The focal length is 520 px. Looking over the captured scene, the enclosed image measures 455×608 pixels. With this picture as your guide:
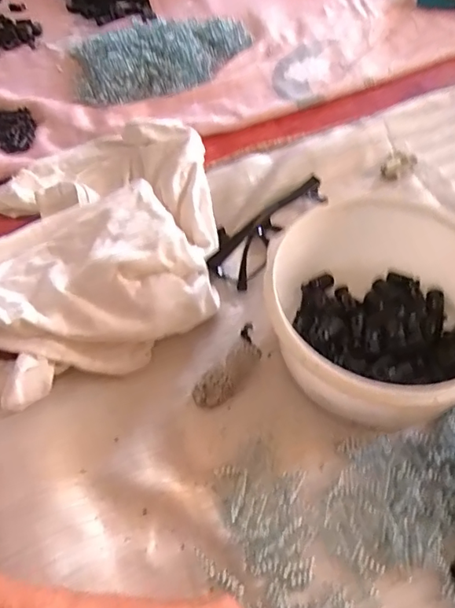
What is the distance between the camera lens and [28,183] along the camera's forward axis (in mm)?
498

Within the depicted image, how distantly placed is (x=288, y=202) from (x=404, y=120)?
19.2 cm

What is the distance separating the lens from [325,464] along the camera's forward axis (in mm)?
341

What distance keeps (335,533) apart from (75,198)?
346 millimetres

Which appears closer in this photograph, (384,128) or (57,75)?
(384,128)

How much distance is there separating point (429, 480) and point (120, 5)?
77.8 centimetres

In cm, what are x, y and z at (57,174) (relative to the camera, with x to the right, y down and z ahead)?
(-16.7, -13.0, 51.6)

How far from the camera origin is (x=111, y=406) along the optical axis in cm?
37.5

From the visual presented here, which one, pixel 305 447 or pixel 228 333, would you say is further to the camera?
pixel 228 333

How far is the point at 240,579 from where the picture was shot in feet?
1.009

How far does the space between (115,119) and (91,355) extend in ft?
0.972

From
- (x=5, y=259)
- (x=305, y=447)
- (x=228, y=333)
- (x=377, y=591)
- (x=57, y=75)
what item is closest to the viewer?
(x=377, y=591)

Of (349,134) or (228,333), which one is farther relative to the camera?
(349,134)

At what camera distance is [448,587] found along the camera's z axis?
29.8 cm

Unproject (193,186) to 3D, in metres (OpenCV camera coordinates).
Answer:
(-0.030, -0.107, 0.464)

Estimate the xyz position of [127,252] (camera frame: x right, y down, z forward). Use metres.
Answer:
(-0.072, -0.039, 0.384)

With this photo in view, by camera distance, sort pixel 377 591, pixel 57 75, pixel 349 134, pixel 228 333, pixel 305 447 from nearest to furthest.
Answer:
1. pixel 377 591
2. pixel 305 447
3. pixel 228 333
4. pixel 349 134
5. pixel 57 75

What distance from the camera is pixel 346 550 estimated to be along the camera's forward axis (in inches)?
12.27

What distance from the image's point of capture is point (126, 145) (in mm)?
527

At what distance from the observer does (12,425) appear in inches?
14.60

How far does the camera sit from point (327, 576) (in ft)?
1.010

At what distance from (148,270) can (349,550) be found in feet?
0.716

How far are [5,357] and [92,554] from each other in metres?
0.150
